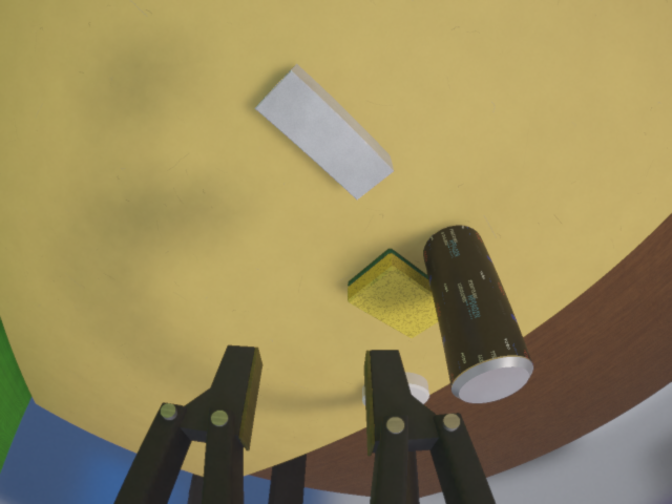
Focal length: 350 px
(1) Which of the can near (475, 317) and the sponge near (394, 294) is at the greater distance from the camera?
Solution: Of the can near (475, 317) and the sponge near (394, 294), the one sitting further away is the sponge.
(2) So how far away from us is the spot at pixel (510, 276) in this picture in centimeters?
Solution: From the lens, the spot at pixel (510, 276) is about 30.9 cm away.
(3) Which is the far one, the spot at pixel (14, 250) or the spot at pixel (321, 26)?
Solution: Between the spot at pixel (14, 250) and the spot at pixel (321, 26), the object deeper in the scene is the spot at pixel (14, 250).
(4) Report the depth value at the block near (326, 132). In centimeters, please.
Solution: The estimated depth of the block near (326, 132) from the camera is 20.2 cm.
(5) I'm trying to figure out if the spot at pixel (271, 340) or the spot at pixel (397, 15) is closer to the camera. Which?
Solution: Between the spot at pixel (397, 15) and the spot at pixel (271, 340), the nearer to the camera turns out to be the spot at pixel (397, 15).
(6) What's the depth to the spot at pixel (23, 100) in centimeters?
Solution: The scene depth at the spot at pixel (23, 100) is 19.7 cm.
